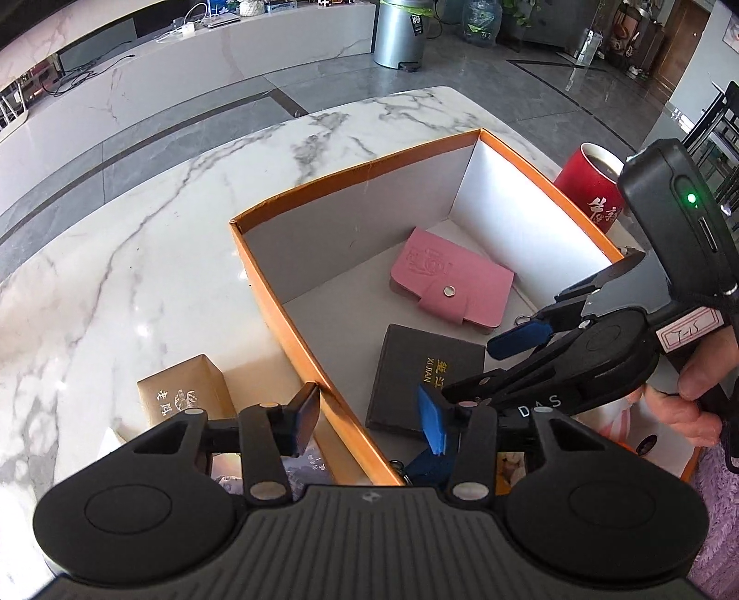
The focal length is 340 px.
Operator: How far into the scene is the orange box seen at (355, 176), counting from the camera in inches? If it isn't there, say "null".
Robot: 8.2 inches
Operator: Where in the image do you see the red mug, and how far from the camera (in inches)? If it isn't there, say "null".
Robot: (591, 185), 12.0 inches
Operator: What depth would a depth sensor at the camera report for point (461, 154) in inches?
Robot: 10.3 inches
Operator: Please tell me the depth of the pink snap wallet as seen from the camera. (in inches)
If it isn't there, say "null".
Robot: 11.1 inches
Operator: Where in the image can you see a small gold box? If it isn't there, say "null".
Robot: (184, 393)
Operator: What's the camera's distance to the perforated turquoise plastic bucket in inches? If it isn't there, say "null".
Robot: null
